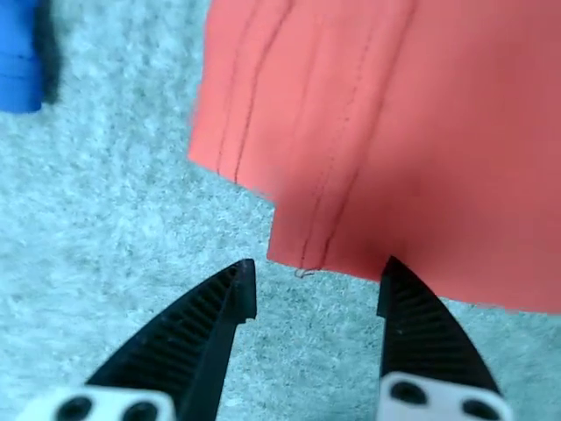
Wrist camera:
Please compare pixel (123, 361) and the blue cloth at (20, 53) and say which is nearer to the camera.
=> pixel (123, 361)
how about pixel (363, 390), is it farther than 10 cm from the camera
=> yes
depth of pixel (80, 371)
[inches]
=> 7.3 in
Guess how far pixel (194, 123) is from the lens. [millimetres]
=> 133 mm
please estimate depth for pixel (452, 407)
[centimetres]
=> 7.2 cm
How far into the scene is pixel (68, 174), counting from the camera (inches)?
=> 5.6 in
